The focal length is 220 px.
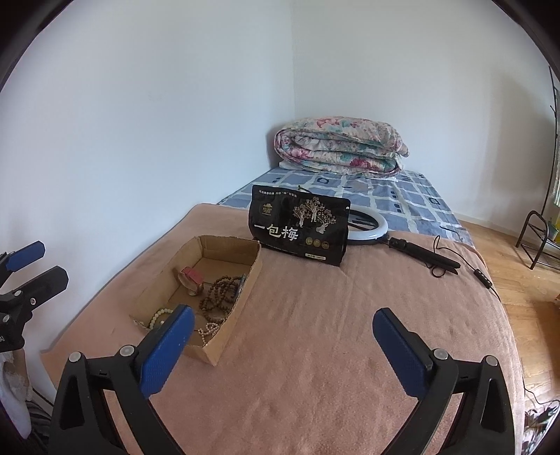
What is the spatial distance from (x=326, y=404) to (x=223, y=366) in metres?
0.161

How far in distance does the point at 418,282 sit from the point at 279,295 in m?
0.311

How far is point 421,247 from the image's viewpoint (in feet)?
1.546

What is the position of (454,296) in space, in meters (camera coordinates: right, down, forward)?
(0.389, 0.119, 0.357)

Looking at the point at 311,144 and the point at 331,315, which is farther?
the point at 311,144

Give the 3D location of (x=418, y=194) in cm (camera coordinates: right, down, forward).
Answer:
(71.7, -25.6, 93.7)

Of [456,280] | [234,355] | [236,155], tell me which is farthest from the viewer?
[236,155]

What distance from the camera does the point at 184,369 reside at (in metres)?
0.270

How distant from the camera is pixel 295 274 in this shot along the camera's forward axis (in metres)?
0.457

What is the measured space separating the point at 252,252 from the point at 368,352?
0.305 metres

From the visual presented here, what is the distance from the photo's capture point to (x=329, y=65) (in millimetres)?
1145

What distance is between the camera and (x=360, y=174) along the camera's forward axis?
3.599 feet

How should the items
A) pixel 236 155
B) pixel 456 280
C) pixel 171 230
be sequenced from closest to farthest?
1. pixel 456 280
2. pixel 171 230
3. pixel 236 155

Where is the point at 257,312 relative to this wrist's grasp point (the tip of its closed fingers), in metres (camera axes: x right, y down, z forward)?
(-0.044, 0.087, 0.244)

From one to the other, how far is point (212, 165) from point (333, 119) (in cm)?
71.4

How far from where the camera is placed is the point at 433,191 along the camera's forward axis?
977 millimetres

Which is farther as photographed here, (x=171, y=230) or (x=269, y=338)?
(x=171, y=230)

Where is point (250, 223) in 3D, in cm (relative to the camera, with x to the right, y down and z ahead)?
(-7.5, -4.9, 52.5)

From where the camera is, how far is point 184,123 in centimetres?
57.3

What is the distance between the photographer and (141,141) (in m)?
0.447

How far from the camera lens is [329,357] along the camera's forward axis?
0.290 metres

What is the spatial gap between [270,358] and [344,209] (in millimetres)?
315

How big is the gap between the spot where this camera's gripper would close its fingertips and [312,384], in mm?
210

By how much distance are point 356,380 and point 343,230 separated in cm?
29.2

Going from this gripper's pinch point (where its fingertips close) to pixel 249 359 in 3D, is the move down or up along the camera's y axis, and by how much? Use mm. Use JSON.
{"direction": "down", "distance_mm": 141}

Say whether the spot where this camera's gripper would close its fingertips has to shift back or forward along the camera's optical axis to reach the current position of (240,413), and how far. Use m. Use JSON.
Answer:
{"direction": "forward", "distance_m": 0.089}

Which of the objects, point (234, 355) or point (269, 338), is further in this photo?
point (269, 338)
